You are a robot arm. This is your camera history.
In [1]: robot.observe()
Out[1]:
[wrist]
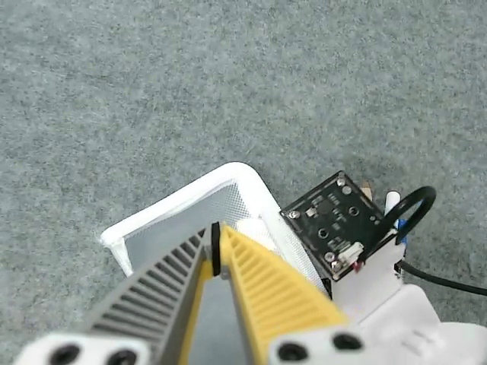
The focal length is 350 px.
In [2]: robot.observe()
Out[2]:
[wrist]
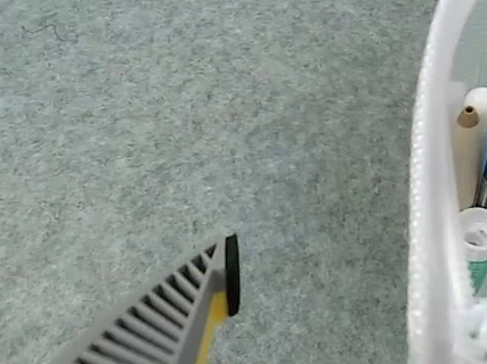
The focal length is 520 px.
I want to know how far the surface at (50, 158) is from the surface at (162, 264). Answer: roughly 10.4 cm
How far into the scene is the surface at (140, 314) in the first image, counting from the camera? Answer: It's about 8.3 cm away.
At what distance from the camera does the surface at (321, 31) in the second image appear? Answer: 35.5 cm or so.
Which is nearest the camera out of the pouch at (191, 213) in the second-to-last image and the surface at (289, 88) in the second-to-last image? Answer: The pouch at (191, 213) in the second-to-last image is closer to the camera.
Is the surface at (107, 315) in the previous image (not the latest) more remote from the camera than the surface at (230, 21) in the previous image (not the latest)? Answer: nope
